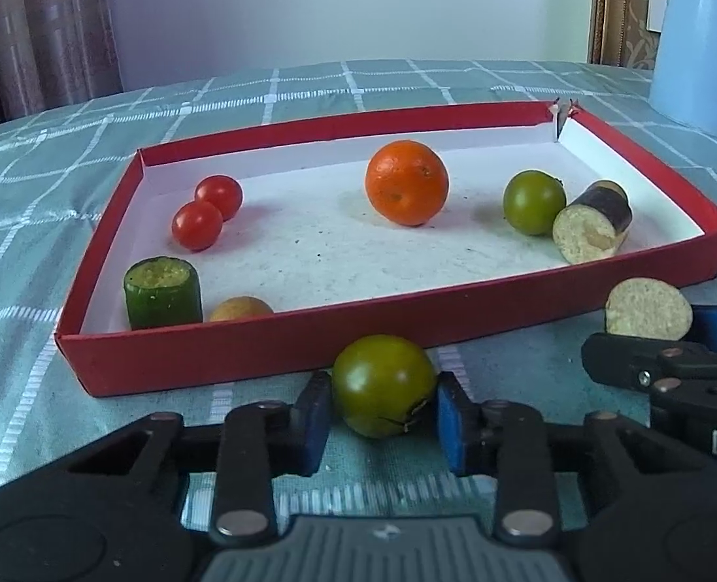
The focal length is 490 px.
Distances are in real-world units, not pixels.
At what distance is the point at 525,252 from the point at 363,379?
134 mm

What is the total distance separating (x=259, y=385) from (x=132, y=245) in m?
0.13

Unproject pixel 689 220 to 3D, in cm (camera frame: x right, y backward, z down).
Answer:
(18.7, -22.8, -3.8)

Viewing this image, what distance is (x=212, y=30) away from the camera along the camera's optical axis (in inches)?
41.80

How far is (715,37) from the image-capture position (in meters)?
0.35

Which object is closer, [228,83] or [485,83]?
[485,83]

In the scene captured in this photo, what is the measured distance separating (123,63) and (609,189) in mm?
1333

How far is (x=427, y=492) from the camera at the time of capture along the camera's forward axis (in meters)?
0.14

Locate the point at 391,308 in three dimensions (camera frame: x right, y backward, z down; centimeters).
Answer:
(1.1, -16.6, 0.6)

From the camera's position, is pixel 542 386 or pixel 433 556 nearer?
pixel 433 556

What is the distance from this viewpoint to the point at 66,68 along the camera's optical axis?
983 mm

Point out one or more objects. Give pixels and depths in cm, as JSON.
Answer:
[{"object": "light blue kettle", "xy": [715, 34], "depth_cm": 35.3}, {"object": "red tray", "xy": [280, 347], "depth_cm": 16.9}, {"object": "cucumber chunk", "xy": [162, 291], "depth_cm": 18.0}, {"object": "green tomato", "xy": [383, 394], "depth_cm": 14.2}]

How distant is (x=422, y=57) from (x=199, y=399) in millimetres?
1075

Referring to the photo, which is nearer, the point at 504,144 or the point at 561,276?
the point at 561,276

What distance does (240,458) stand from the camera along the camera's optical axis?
81 millimetres

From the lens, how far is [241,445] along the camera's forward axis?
85 millimetres

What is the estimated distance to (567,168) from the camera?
311mm

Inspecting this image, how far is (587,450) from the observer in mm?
86
